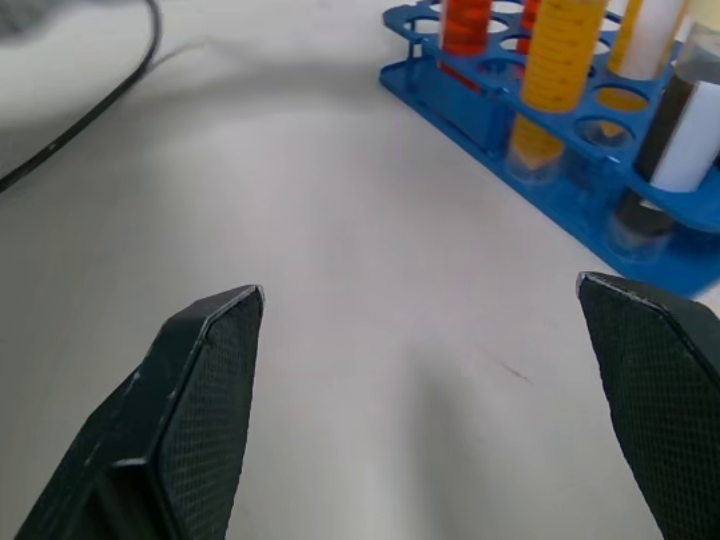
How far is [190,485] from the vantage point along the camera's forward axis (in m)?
0.064

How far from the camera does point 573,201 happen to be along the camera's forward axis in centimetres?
26.2

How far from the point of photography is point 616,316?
0.085 metres

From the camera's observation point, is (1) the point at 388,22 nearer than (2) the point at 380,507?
No

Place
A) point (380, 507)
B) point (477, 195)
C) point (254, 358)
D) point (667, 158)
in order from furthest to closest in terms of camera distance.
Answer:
1. point (477, 195)
2. point (667, 158)
3. point (380, 507)
4. point (254, 358)

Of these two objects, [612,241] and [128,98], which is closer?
[612,241]

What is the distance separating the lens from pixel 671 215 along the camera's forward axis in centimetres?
21.0

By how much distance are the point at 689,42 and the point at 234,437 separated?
0.199m

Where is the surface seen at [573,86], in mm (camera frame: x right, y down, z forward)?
(103, -88, 249)

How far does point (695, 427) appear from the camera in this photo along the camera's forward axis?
0.065 m

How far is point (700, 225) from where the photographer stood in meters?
0.202

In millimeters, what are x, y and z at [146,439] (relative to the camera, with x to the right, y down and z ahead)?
(-24, 19, 59)

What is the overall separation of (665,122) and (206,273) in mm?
197

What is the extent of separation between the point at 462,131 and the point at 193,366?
0.881 ft

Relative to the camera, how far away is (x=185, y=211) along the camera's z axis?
0.849ft

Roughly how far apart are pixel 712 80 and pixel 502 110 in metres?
0.113

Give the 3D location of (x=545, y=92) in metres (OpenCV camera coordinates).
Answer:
(0.090, -0.086, 0.252)

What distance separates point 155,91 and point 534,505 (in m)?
0.325

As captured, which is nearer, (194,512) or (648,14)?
(194,512)

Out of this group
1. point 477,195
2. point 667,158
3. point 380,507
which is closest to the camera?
point 380,507

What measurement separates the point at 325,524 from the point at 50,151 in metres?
0.257

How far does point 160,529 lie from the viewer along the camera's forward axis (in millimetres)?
61

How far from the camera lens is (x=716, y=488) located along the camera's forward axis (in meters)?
0.062
